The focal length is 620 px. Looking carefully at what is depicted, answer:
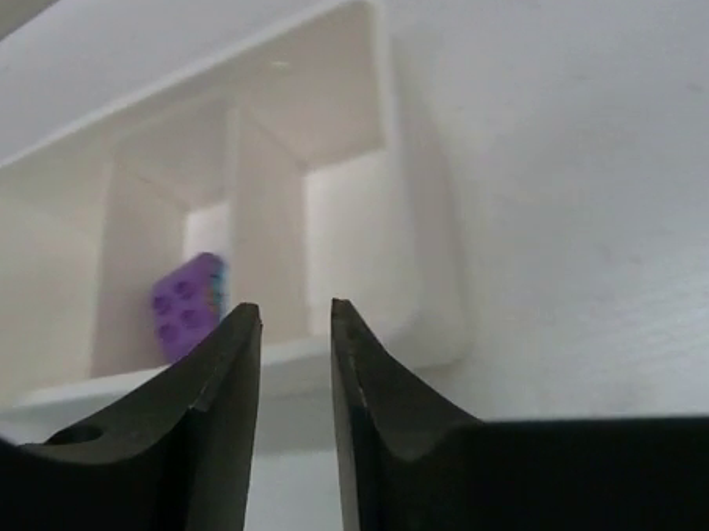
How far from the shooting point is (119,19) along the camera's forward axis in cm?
48.9

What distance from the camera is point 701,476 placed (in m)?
0.033

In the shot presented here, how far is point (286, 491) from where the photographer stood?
0.296m

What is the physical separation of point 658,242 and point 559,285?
0.041 metres

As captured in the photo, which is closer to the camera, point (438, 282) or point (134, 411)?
point (134, 411)

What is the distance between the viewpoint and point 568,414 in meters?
0.249

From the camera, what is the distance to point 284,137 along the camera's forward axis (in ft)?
1.039

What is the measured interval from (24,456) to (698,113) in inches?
11.13

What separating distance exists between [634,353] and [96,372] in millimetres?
232

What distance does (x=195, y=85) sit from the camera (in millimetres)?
279

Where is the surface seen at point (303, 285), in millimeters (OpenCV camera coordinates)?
(-26, 10, 315)

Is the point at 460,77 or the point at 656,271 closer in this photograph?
the point at 656,271

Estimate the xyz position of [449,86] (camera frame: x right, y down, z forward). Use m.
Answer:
(0.049, -0.092, 0.319)

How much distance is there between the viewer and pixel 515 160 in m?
0.290

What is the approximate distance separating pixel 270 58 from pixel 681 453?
258 millimetres

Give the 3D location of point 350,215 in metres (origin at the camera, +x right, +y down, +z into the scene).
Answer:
(-0.002, -0.026, 0.319)

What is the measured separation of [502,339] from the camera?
0.269 meters

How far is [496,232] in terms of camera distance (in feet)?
0.931

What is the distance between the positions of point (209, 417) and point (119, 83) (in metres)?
0.433

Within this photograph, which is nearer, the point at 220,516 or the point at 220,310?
the point at 220,516

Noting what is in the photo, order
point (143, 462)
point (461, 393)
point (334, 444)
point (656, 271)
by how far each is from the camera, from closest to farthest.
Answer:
point (143, 462)
point (656, 271)
point (461, 393)
point (334, 444)

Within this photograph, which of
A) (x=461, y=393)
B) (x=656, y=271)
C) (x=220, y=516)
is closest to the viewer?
(x=220, y=516)

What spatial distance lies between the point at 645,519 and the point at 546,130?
0.276m
